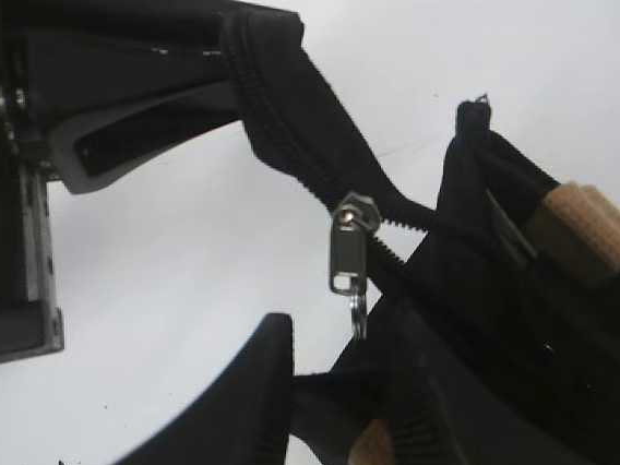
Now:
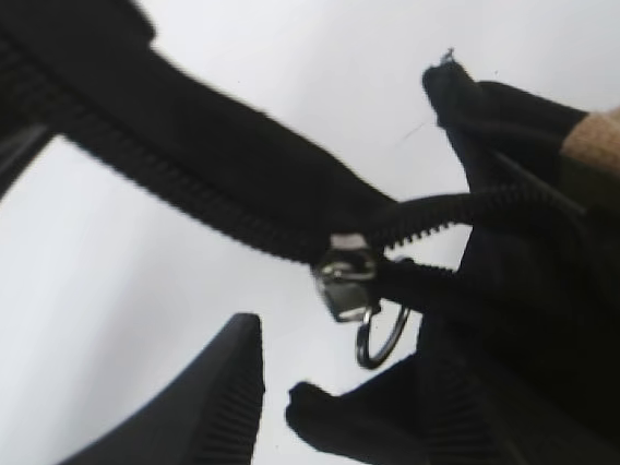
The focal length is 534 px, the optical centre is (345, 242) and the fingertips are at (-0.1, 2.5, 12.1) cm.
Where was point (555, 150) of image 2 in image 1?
[539, 197]
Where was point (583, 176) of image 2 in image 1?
[550, 225]
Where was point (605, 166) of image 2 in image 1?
[570, 221]
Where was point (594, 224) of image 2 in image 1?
[540, 268]
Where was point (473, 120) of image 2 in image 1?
[486, 152]
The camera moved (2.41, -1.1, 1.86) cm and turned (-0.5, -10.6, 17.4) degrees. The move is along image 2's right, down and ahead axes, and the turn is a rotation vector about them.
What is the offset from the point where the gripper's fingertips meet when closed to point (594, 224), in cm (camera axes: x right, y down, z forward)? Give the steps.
In image 1: (540, 268)
Lens distortion: small
Without the rotation = (540, 268) rotated by (0.5, 10.6, -17.4) degrees = (658, 185)
Parallax in x = 658 - 594 = 64 px
Pixels from centre = 658 - 345 = 313 px
Depth = (focal length * move right - pixels from centre * move ahead) / parallax = (534 * 2.41 - 313 * 1.86) / 64 = (1286.94 - 582.18) / 64 = 704.76 / 64 = 11.0 cm
Right of the camera = (x - centre x) * depth / focal length = (594 - 345) * 11.0 / 534 = 5.1 cm
Down from the camera = (y - centre y) * depth / focal length = (224 - 242) * 11.0 / 534 = -0.4 cm
Offset = (right, down, depth) - fingertips = (5.1, -0.4, 11.0) - (-0.1, 2.5, 12.1) = (5.2, -2.9, -1.1) cm
Between the fingers? no
